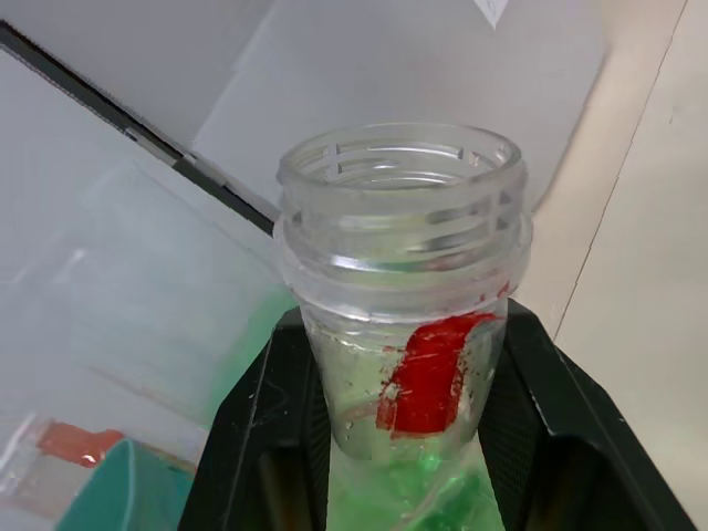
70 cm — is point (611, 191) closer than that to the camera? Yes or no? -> Yes
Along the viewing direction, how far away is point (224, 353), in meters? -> 0.370
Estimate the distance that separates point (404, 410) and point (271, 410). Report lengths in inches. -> 0.8
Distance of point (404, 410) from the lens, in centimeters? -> 6.6
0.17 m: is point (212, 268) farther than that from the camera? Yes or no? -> Yes
